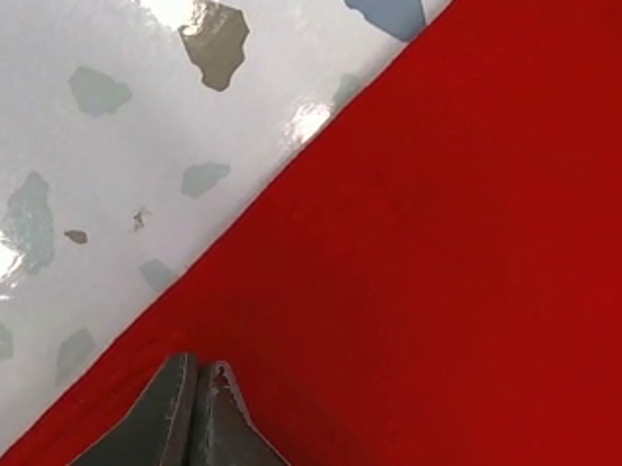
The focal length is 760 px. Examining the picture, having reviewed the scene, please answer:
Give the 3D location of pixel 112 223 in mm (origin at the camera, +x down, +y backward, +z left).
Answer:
(-2, -169, 45)

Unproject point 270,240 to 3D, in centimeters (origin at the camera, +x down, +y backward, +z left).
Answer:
(0.2, -17.2, 1.0)

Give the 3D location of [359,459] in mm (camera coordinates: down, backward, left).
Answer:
(54, -183, -11)

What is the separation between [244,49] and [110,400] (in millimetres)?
86

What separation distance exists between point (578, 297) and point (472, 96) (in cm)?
5.3

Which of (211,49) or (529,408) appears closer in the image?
(211,49)

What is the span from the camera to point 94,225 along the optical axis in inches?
6.65

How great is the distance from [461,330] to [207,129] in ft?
0.244

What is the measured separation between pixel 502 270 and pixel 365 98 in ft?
0.165

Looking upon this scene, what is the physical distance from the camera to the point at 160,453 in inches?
3.68

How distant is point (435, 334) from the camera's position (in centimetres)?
17.9

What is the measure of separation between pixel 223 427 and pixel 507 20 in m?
0.111

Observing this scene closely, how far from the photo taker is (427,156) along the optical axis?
172mm

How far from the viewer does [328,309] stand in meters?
0.176

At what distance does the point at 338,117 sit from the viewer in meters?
0.168

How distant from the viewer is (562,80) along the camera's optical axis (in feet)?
0.565

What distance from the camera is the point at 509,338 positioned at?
18.2 cm

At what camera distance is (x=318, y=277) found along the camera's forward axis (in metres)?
0.174

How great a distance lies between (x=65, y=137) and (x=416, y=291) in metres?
0.086
